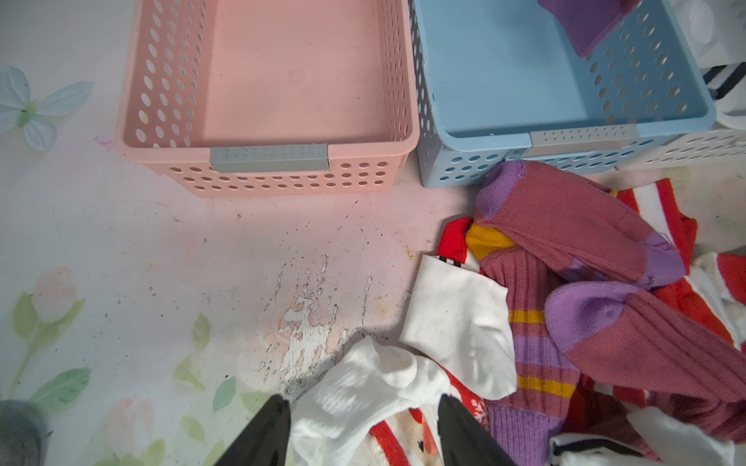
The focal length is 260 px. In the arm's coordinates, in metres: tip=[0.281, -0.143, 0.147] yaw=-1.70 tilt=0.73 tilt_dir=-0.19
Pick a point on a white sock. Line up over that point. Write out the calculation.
White sock: at (363, 387)
Going straight down, the gripper lands at: (356, 356)
Gap right in the image ≈ 0.005 m
Gap up in the image ≈ -0.020 m
Image right, in the arm's axes = (cos(yaw), sin(yaw)) = (cos(-1.70), sin(-1.70)) = (-0.129, -0.992)
Image up, in the arm's axes = (-sin(yaw), cos(yaw)) = (0.992, -0.129)
Move = gap right × image right + gap up × image up = 0.005 × (-0.129, -0.992) + (-0.020) × (0.992, -0.129) = (-0.020, -0.002) m
Goal = tip + move = (0.281, -0.143) + (-0.020, -0.002) = (0.261, -0.145) m
Length of the move = √((-0.020)² + (-0.002)²) = 0.02010 m
Lined up to begin with (within 0.02 m)? 0.02010 ≥ 0.02, so no
